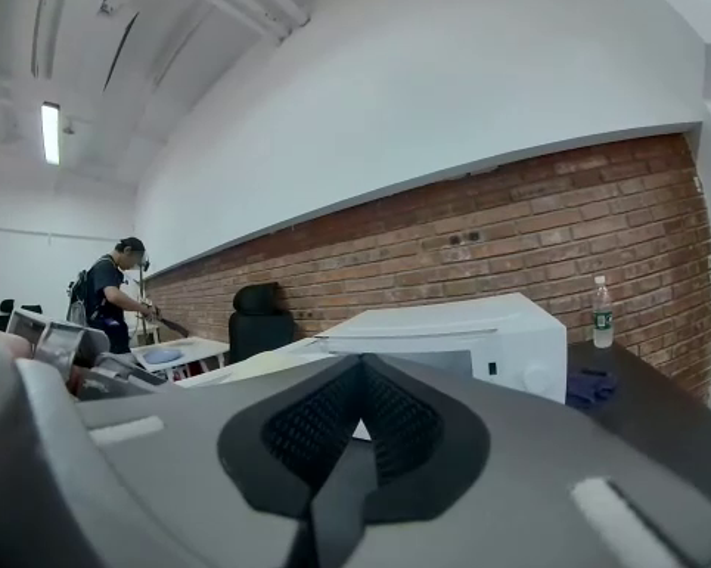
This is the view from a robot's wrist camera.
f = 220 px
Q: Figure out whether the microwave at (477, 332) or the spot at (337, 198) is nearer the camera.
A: the microwave at (477, 332)
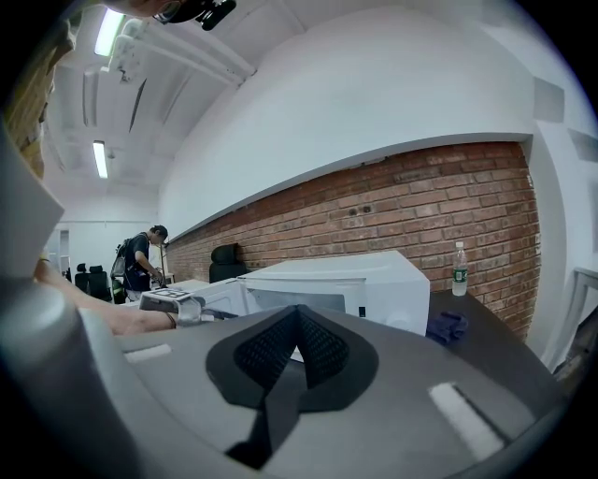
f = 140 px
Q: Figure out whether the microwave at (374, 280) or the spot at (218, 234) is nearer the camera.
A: the microwave at (374, 280)
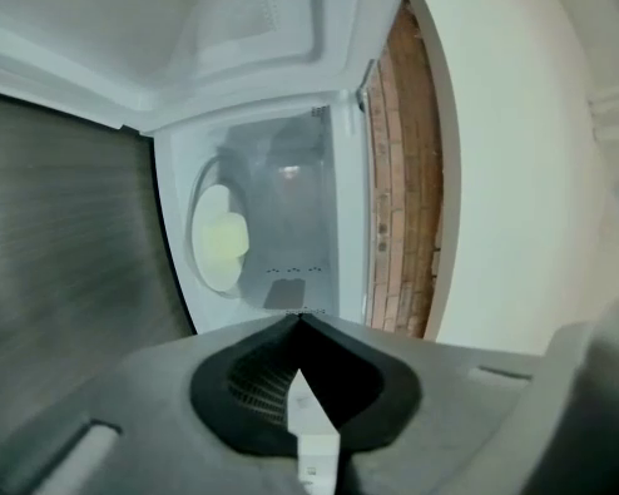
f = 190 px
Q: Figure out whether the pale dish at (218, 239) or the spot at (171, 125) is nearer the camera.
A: the spot at (171, 125)
